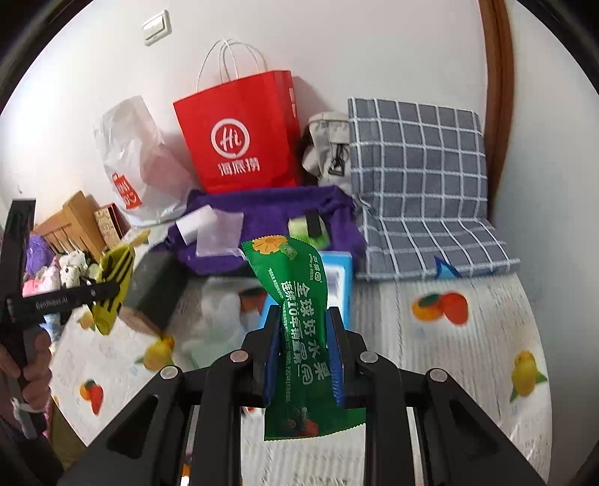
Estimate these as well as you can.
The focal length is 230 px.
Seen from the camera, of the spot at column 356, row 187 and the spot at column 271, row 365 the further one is the spot at column 356, row 187.
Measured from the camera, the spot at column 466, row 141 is 30.6 centimetres away.
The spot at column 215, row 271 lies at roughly 32.2 centimetres from the camera.
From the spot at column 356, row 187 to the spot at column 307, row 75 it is 29.4 centimetres.
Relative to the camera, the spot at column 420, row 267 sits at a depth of 28.1 centimetres.
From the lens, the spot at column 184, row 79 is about 39.0 centimetres away.
